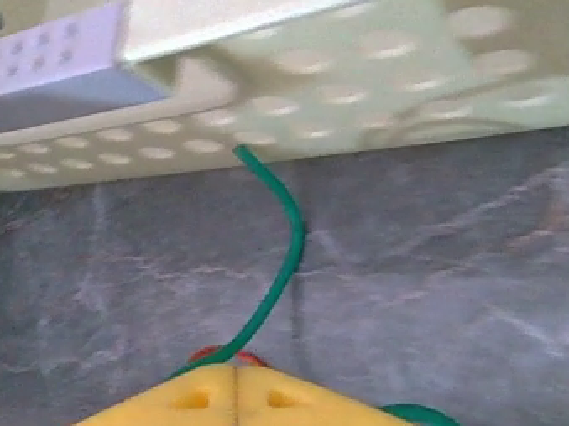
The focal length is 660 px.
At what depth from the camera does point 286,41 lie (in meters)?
0.10

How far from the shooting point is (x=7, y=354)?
0.21 m

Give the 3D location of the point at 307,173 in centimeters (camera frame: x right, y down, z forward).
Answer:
(0.6, -1.0, 16.9)

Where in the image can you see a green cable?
(297, 238)

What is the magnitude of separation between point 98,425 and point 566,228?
0.326 feet

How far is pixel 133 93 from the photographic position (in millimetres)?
98

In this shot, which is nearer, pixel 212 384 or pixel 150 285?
pixel 212 384

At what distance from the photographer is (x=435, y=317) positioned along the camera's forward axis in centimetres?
14.4

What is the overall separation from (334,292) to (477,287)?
33mm

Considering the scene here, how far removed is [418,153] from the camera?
0.15 m

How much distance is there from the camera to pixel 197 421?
0.08 meters

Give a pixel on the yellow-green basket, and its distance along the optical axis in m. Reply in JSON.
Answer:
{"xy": [366, 72], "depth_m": 0.112}

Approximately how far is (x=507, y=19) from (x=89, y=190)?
0.15 metres

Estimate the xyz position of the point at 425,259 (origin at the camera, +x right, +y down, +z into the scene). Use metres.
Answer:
(0.031, 0.010, 0.148)

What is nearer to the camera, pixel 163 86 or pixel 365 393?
pixel 163 86

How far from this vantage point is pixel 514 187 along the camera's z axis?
0.14m

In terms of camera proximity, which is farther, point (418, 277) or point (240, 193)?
point (240, 193)

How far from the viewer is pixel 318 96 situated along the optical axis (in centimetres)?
12.3

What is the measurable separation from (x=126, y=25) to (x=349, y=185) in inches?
3.34
